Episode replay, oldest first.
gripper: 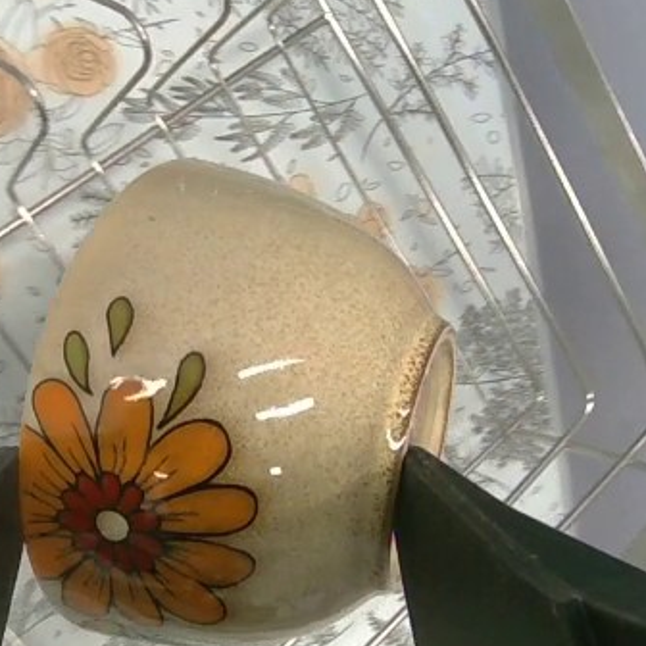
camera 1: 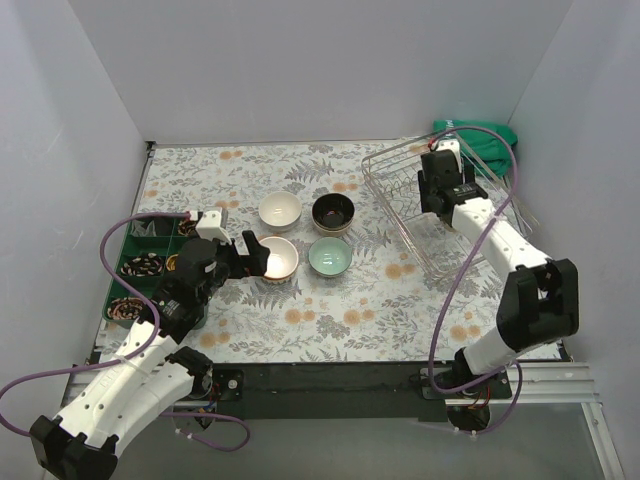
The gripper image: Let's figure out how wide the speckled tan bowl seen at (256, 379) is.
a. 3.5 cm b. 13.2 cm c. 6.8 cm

c.

